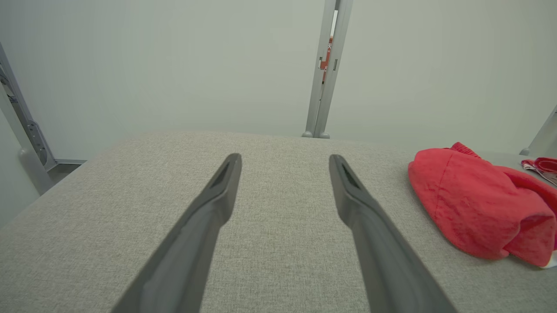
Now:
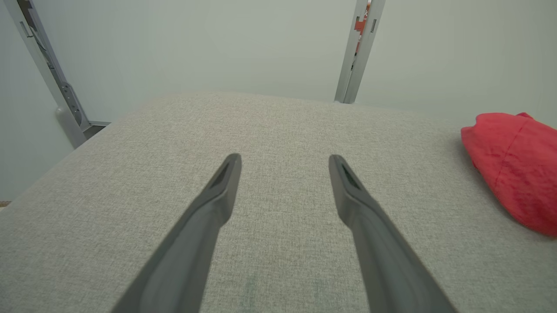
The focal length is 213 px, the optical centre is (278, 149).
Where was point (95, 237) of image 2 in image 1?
[54, 297]
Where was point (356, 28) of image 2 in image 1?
[320, 67]
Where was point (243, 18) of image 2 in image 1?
[215, 59]
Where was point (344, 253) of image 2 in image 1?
[301, 296]
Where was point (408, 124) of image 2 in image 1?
[366, 157]
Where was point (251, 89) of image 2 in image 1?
[224, 123]
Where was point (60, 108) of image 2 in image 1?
[23, 149]
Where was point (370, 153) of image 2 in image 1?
[330, 189]
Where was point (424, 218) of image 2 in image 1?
hidden
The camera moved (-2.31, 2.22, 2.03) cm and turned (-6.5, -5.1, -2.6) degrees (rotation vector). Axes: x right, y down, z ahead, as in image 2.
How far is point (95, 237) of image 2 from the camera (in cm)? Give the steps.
In image 1: (54, 297)
Lens distortion: too large to triangulate
Depth ≈ 17.5 cm
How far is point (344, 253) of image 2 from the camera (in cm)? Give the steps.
In image 1: (301, 296)
Lens distortion: small
Corrected for the turn = (301, 296) rotated by (6.5, 5.1, 2.6) degrees = (312, 265)
Disparity in x = 312 - 344 = -32 px
Pixels from centre = 312 - 278 = 34 px
Depth = (focal length · move right - pixels from centre · move ahead) / disparity = (213 · (-2.31) - 34 · 2.03) / (-32) = (-492.03 - 69.02) / (-32) = -561.05 / (-32) = 17.5 cm
